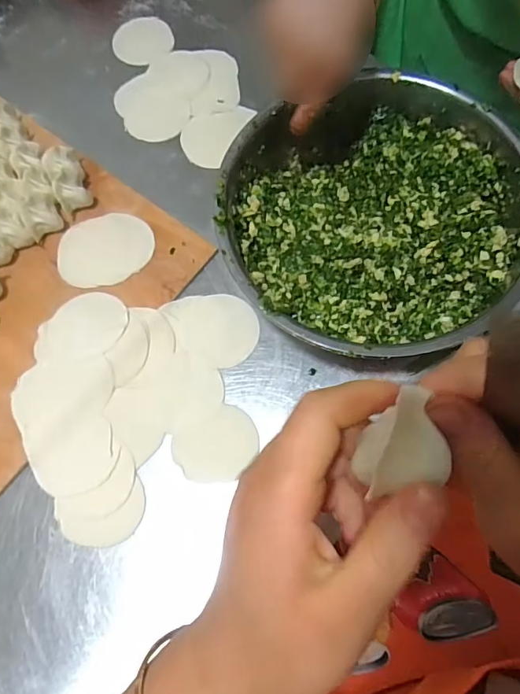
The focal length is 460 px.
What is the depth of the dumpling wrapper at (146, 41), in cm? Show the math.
Opposite edges: (111, 41), (174, 41)
Actual size: about 7.9 cm
Size in pixels = 174 - 111 = 63 px
Distance from the camera = focal length * actual size / size in pixels = 460 * 7.9 / 63 = 57.7 cm
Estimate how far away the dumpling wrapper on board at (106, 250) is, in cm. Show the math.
Opposite edges: (57, 249), (155, 249)
Actual size: about 10.1 cm
Size in pixels = 155 - 57 = 98 px
Distance from the camera = focal length * actual size / size in pixels = 460 * 10.1 / 98 = 47.4 cm
